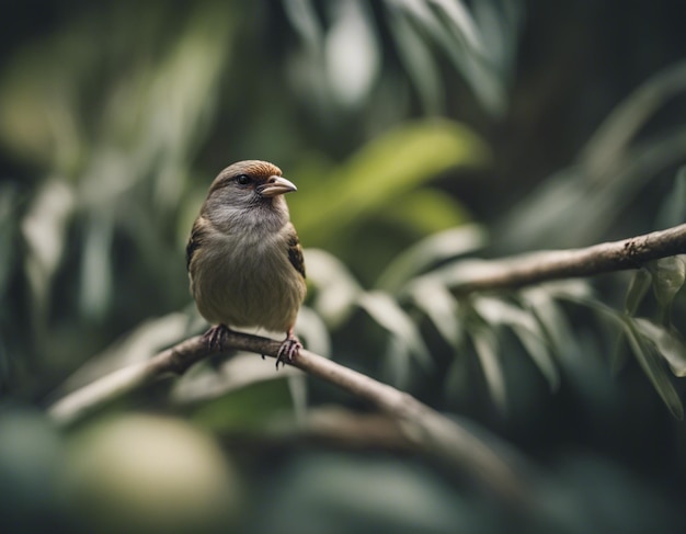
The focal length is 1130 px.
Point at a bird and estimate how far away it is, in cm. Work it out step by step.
Position in the image: (248, 257)
Edge pixels: (239, 162), (263, 355)
Apparent size = √((263 - 239)² + (355 - 162)²) = 194 px
Actual size ≈ 9.2 cm
Depth = focal length × actual size / apparent size = 1130 × 9.2 / 194 = 53.6 cm
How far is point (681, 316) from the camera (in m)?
0.625
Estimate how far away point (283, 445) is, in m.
0.749
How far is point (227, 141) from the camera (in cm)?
79.0
